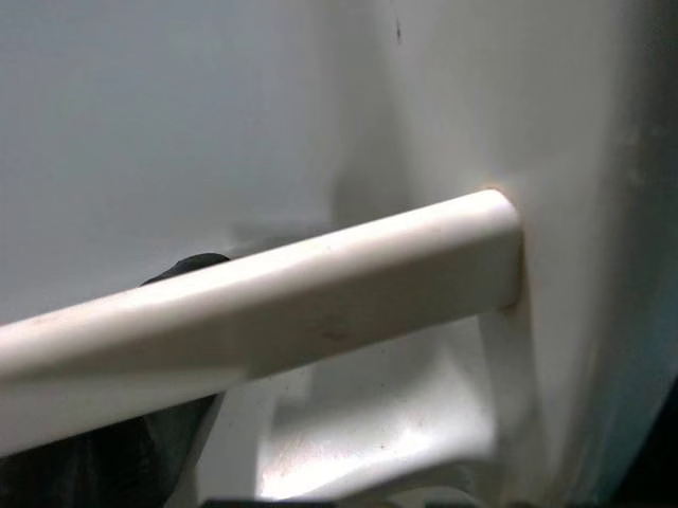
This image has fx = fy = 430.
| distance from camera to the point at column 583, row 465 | 0.064 m |
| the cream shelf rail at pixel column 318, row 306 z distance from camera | 0.052 m |
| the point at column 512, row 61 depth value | 0.049 m |
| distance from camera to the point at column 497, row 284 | 0.057 m |
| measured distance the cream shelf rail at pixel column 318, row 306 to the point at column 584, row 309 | 0.031 m |
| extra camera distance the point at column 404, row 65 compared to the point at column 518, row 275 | 0.022 m |
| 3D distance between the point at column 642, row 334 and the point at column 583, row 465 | 0.027 m |
